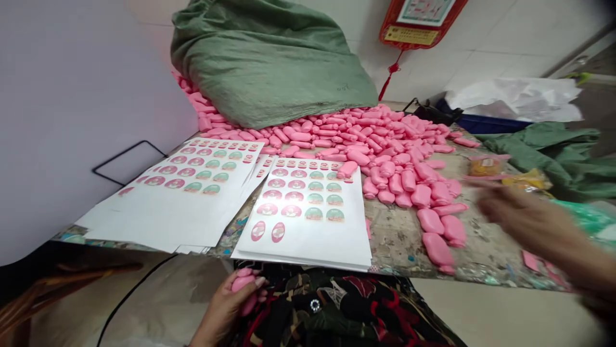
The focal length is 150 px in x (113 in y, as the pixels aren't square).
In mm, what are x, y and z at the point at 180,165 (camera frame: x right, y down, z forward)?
(-372, -24, 428)

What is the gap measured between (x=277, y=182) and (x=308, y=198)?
4.07 inches

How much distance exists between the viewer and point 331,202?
367mm

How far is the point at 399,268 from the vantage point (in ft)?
0.956

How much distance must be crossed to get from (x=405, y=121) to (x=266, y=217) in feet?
2.390

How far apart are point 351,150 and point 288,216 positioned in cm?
31.0

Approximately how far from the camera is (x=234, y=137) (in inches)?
21.72

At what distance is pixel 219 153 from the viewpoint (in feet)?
1.488

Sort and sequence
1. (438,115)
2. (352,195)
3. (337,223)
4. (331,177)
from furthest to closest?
(438,115) → (331,177) → (352,195) → (337,223)

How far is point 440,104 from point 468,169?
843 millimetres

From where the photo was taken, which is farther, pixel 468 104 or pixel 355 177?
pixel 468 104

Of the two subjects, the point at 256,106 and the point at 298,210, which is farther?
the point at 256,106

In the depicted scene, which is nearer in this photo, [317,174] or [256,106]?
[317,174]

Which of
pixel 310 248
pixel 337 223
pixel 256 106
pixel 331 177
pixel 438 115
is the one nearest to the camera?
pixel 310 248

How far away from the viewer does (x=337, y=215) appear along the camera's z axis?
344 mm

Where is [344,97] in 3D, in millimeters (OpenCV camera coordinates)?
(134, -408, 619)

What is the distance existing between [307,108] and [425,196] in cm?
52.0

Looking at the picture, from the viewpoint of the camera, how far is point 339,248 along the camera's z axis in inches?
11.39

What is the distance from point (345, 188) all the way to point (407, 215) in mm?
174

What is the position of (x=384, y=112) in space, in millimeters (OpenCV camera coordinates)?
(274, -298, 566)

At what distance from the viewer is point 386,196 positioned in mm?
398

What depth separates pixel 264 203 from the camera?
35.3cm

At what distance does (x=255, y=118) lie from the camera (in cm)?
53.0
